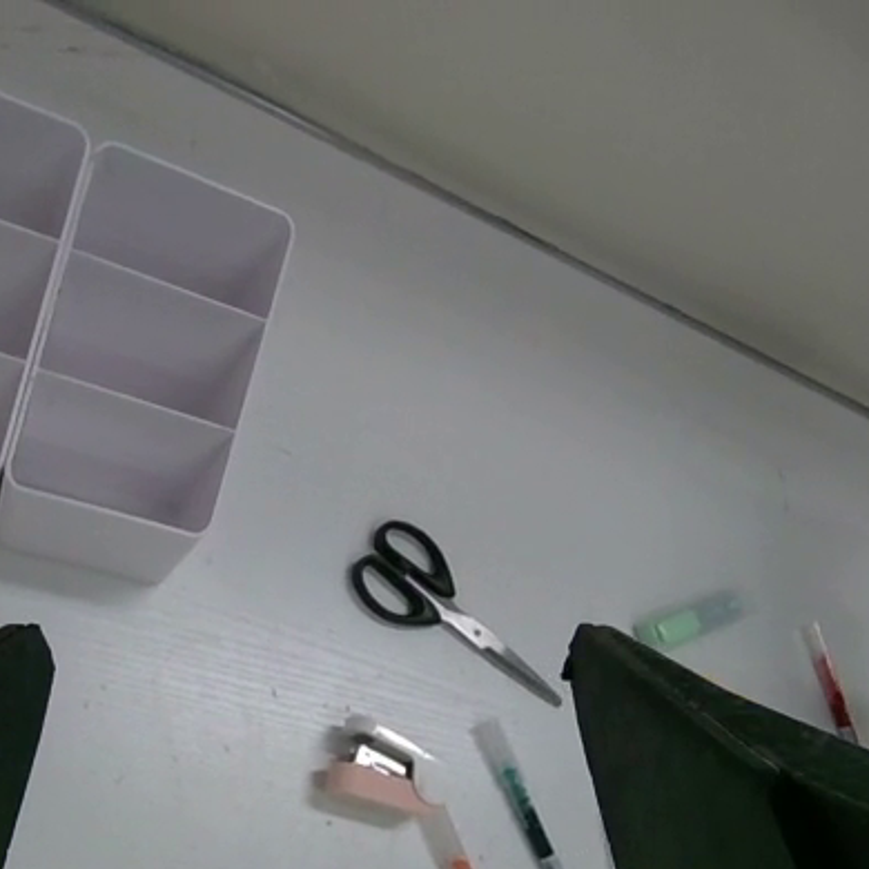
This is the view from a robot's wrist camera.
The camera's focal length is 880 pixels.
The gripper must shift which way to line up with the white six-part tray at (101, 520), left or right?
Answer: Left!
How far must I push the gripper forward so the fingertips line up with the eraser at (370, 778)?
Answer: The eraser at (370, 778) is 10.7 centimetres ahead.
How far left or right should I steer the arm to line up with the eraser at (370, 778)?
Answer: 2.1 centimetres right.
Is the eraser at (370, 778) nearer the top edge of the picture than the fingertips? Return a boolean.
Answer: False.
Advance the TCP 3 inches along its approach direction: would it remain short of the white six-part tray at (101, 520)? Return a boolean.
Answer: True
